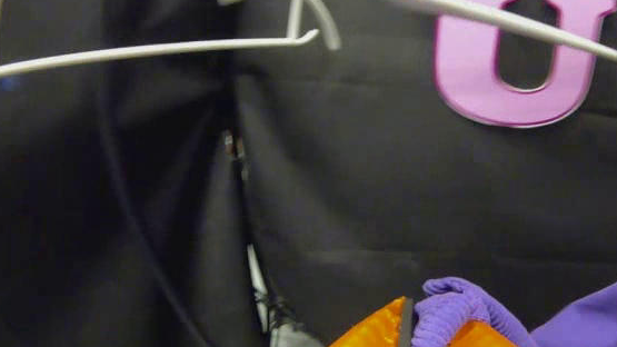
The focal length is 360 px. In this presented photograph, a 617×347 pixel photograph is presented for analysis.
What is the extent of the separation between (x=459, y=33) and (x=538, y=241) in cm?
45.4

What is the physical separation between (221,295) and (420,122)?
0.526 m

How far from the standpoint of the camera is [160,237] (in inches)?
21.91

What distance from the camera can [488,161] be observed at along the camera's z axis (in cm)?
52.8

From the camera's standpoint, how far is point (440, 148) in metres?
0.551

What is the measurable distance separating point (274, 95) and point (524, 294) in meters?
0.668

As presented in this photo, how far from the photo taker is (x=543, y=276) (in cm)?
57.2

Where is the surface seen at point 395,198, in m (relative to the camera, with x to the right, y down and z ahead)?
(0.151, 0.051, 0.614)

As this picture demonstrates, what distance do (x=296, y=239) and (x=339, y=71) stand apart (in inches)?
15.26

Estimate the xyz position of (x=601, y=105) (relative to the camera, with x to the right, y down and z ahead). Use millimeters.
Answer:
(460, -119, 413)

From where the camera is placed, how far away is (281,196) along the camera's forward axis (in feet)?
2.317

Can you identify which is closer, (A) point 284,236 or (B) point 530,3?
(B) point 530,3

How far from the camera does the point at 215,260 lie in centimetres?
65.8

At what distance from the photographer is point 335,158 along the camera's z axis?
629mm

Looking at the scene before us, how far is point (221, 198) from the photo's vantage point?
0.680 m

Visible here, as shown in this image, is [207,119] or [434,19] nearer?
[434,19]

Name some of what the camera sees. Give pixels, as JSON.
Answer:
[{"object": "purple ribbed knit garment", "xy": [610, 319]}]
